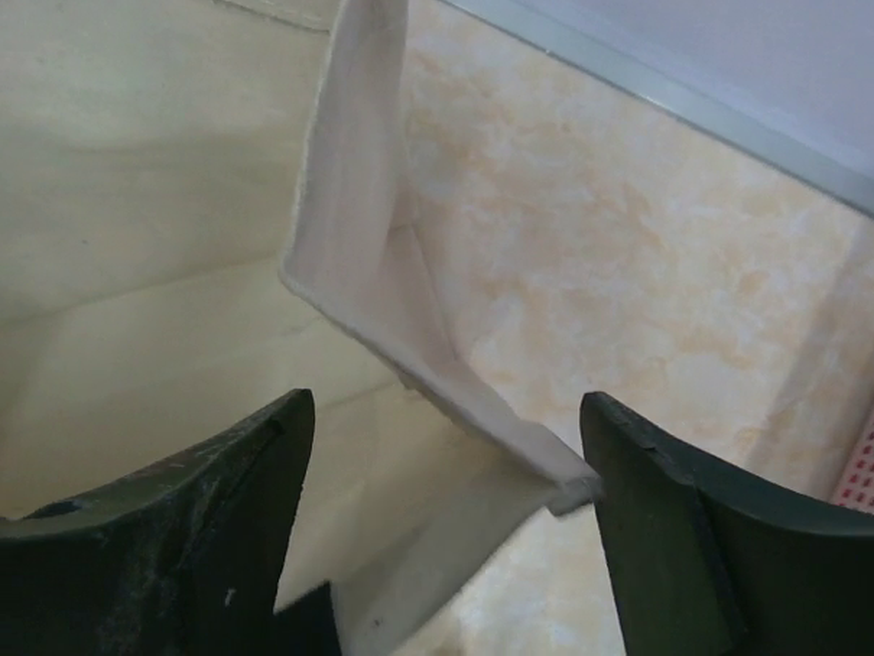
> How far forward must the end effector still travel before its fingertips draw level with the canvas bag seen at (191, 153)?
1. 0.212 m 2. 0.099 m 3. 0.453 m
1
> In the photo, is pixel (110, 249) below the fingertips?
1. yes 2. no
2
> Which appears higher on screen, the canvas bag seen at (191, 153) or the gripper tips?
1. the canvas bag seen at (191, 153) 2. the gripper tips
1
